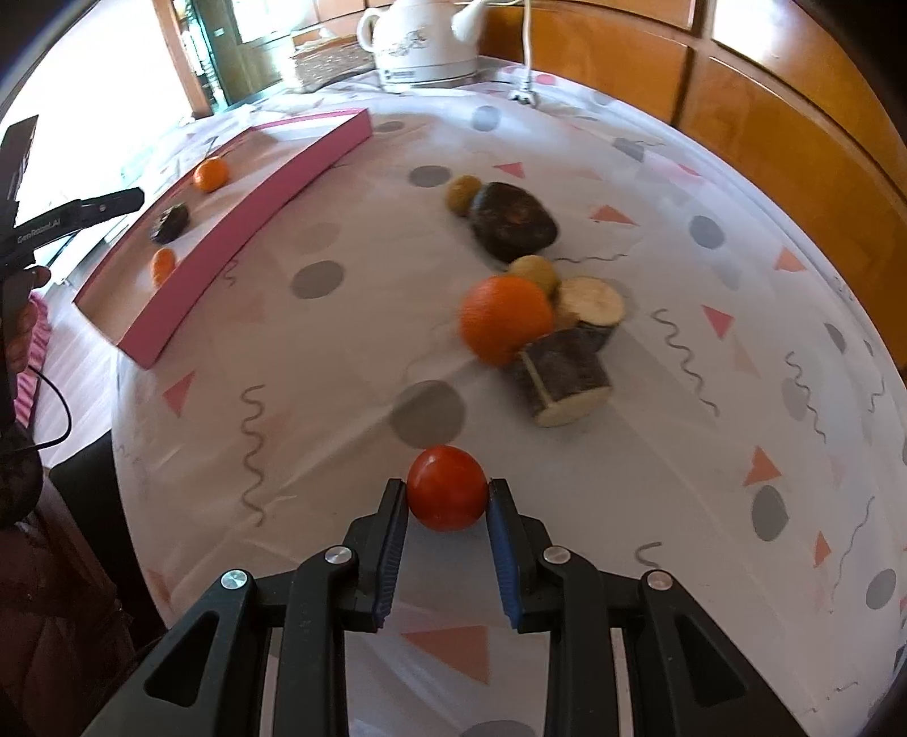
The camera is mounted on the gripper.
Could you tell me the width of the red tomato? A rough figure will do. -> Roughly 3 cm
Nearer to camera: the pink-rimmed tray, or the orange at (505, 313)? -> The orange
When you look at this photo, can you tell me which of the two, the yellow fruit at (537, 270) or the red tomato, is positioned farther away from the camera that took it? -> The yellow fruit
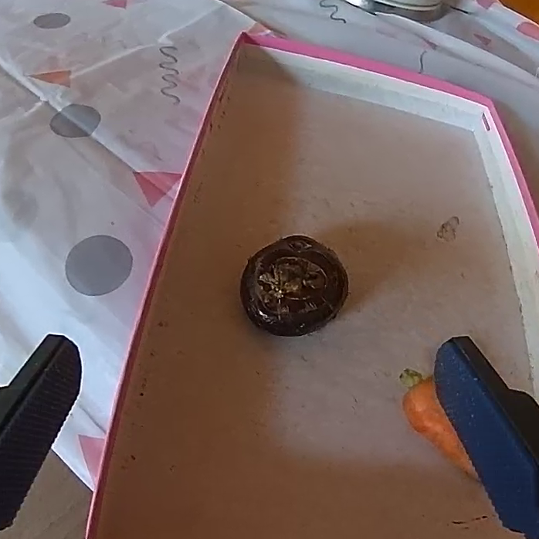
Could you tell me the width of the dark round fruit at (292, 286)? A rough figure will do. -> Roughly 4 cm
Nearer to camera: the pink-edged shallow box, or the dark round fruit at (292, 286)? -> The pink-edged shallow box
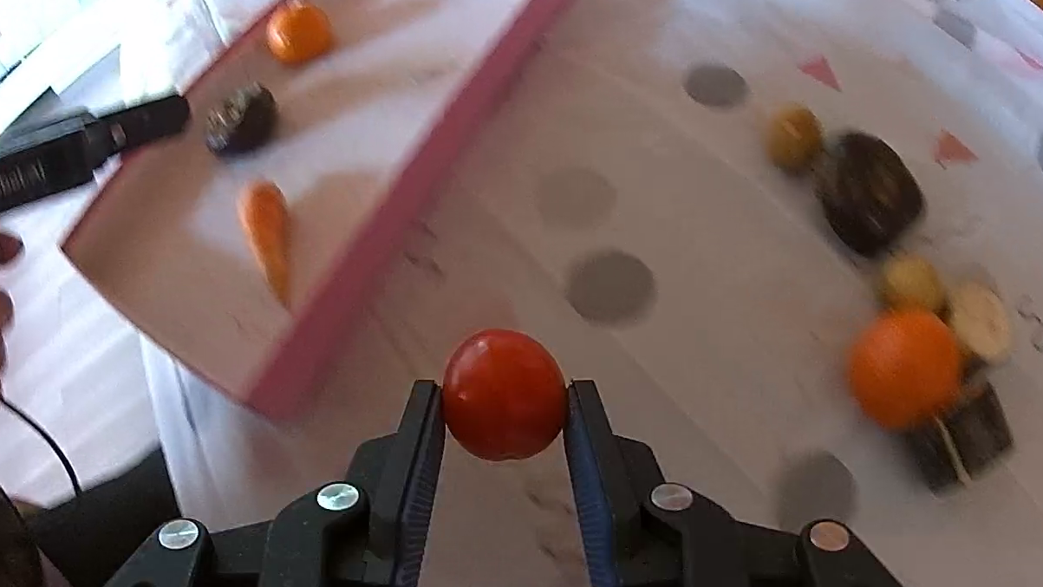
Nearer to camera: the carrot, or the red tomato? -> The red tomato
